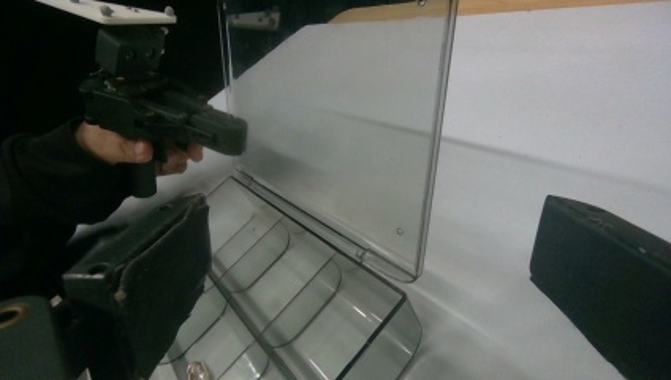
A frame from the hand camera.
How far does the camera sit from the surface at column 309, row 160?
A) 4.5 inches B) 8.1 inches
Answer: B) 8.1 inches
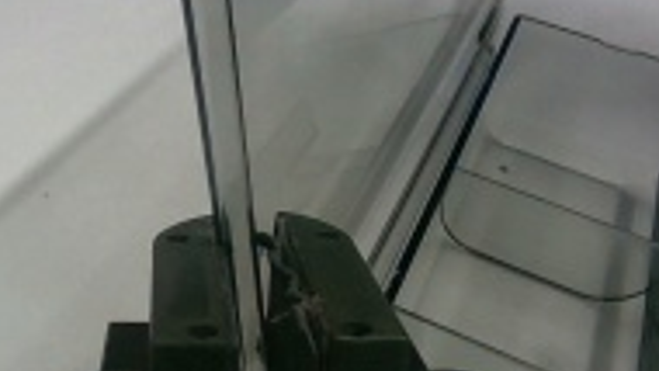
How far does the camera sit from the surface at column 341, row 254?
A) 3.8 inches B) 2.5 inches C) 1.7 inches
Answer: A) 3.8 inches
